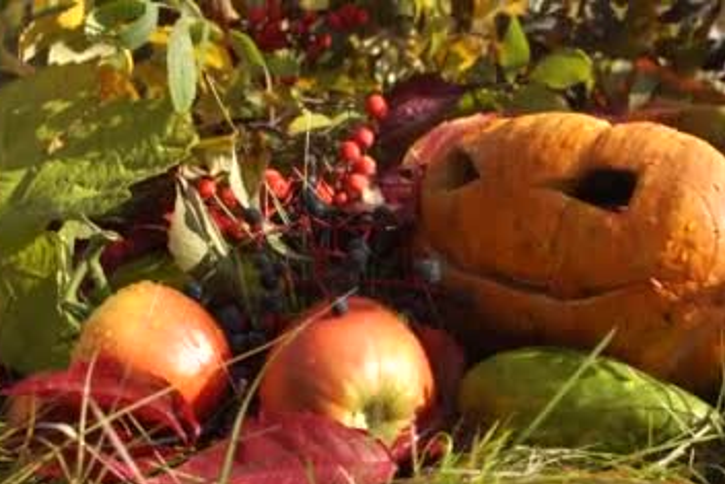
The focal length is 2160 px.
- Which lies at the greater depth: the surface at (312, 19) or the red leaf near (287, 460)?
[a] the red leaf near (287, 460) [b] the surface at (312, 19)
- b
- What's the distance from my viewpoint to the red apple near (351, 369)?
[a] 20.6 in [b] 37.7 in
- b
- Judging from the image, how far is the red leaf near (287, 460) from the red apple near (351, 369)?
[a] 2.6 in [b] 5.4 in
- a
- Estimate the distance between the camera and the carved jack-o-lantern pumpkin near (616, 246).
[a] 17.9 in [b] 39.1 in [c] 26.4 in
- b
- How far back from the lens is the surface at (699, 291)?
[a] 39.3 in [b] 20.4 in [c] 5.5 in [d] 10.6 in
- a
